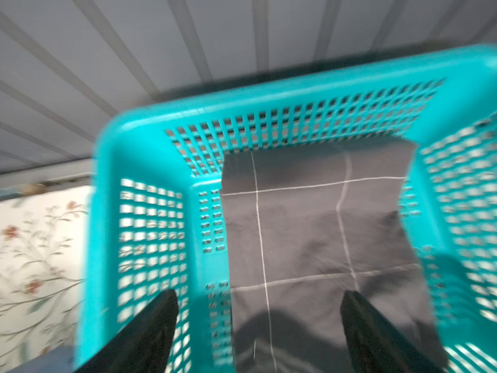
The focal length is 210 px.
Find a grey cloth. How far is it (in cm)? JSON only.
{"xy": [325, 219], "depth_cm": 20.7}
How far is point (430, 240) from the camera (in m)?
0.23
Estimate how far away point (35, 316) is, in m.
0.23
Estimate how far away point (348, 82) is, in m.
0.16
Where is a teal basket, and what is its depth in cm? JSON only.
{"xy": [484, 195], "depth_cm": 19.5}
